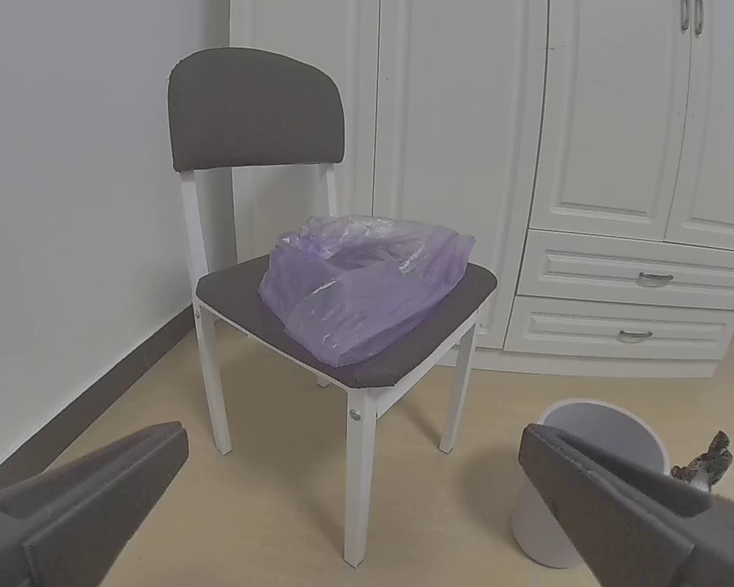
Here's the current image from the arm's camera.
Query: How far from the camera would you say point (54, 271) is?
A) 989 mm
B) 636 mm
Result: B) 636 mm
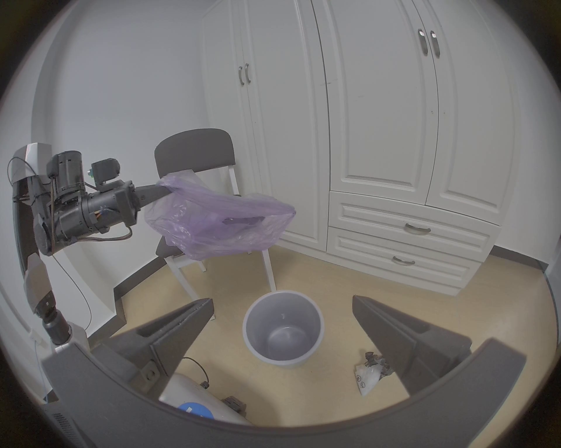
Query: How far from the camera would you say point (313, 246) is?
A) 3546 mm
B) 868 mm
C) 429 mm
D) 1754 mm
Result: B) 868 mm
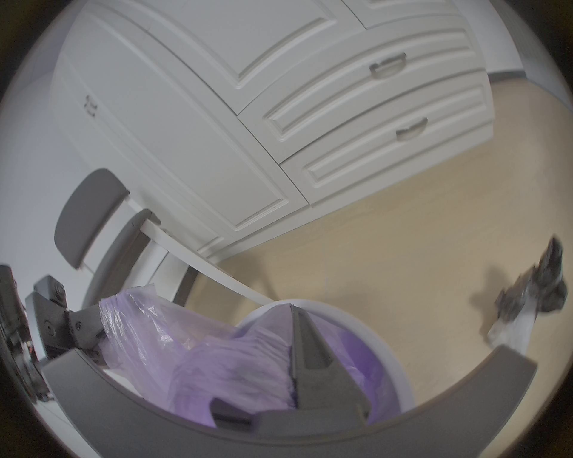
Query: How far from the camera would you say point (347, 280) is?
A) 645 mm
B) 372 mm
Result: B) 372 mm
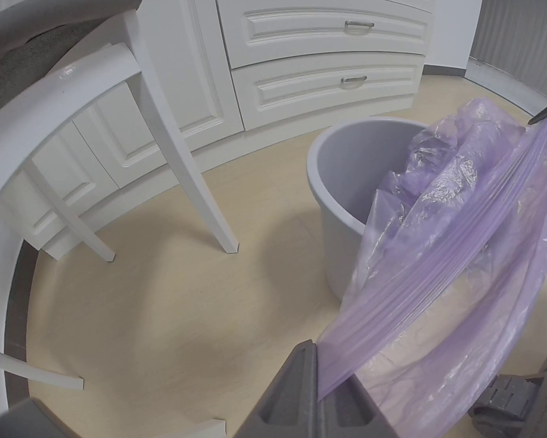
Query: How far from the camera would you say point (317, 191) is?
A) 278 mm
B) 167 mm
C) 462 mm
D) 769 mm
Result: B) 167 mm
